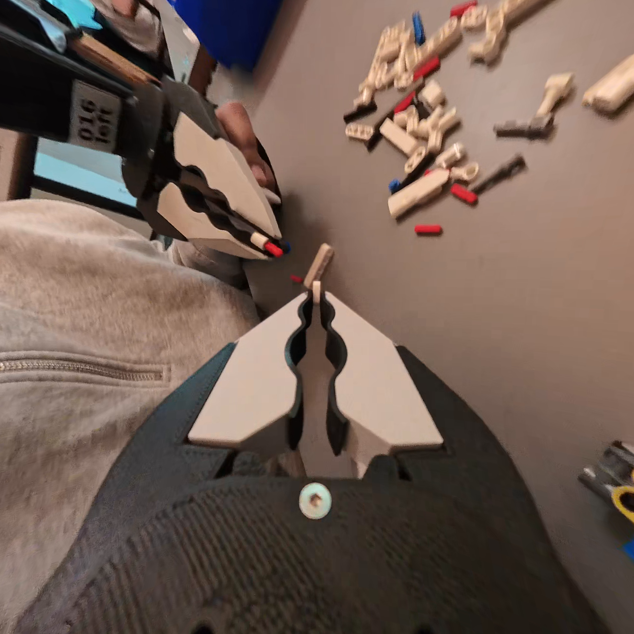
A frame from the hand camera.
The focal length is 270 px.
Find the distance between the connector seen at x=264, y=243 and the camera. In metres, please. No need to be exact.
Looks like 0.14 m.
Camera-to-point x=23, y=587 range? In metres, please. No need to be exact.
About 0.13 m.
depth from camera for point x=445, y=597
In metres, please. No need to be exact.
I'd estimate 0.04 m.
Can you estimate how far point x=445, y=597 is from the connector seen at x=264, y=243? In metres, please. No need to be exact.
The distance is about 0.14 m.
